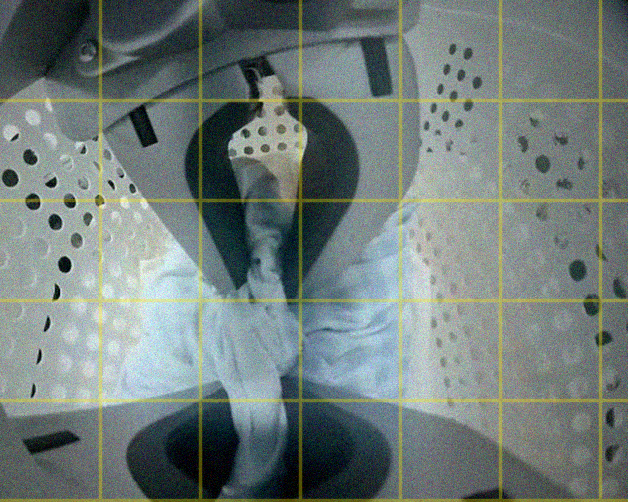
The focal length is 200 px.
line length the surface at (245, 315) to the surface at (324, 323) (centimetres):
4.7
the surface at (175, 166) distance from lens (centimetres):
4.9
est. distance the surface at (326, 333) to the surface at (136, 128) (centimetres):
12.7
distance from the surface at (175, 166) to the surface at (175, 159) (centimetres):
0.2
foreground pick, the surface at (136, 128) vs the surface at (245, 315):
surface at (136, 128)
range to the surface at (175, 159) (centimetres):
4.8
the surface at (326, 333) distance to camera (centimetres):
11.4
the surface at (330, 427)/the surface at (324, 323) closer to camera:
surface at (330, 427)
